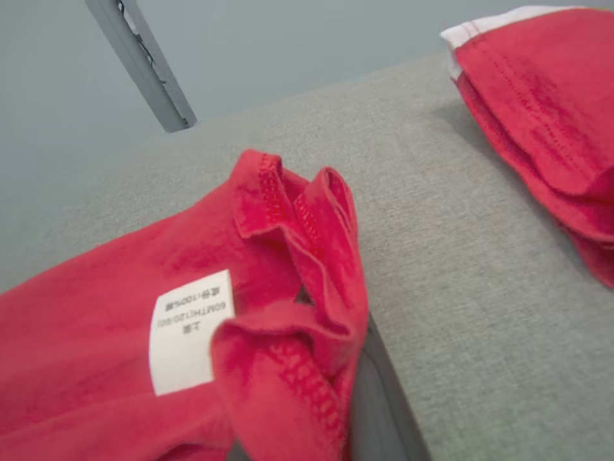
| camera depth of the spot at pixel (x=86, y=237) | 186 mm. |
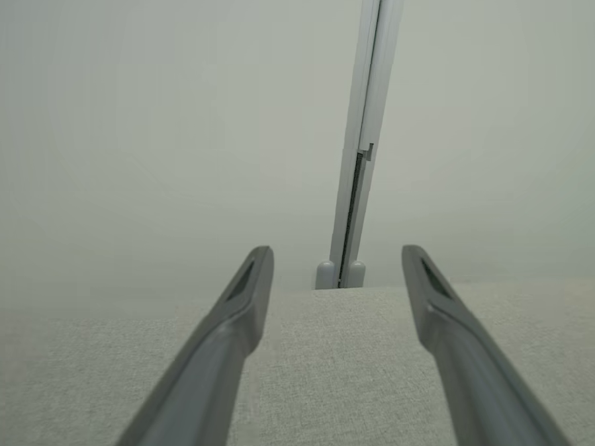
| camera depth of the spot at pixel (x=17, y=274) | 614 mm. |
